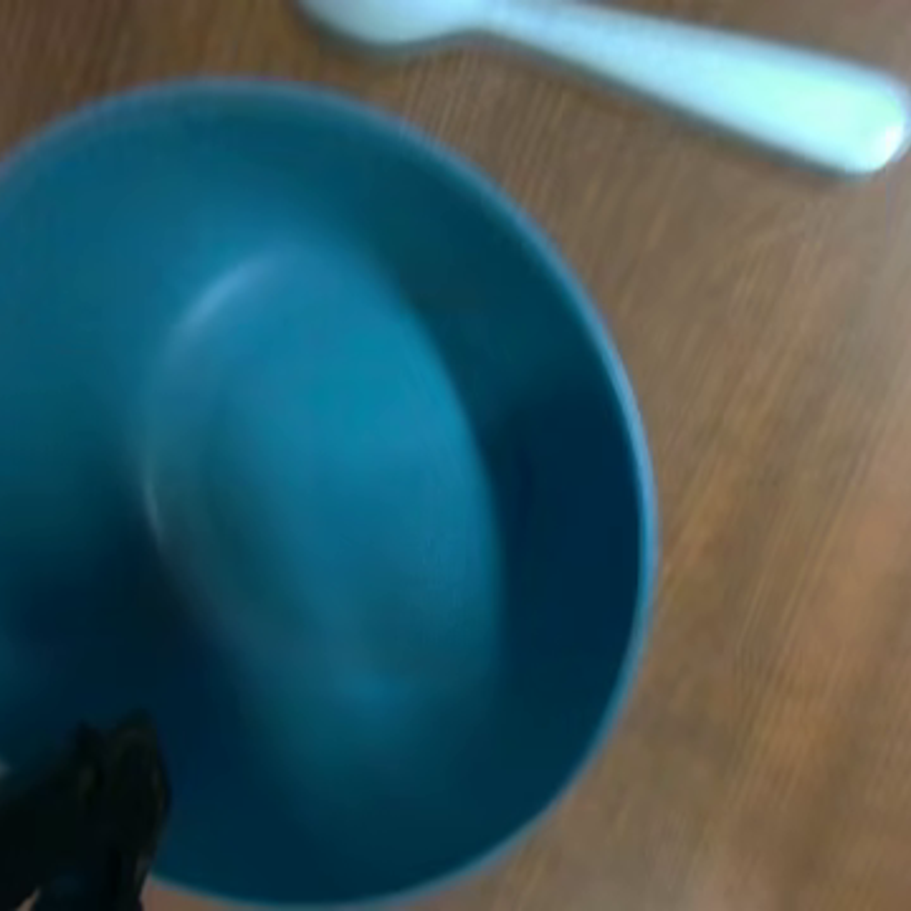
Robot self-check: advance 30 cm in gripper direction; still short of the spoon?
no
For the fingers to point straight at the spoon, how much horizontal and vertical travel is needed (centimetres)?
right 6.0, then up 6.5
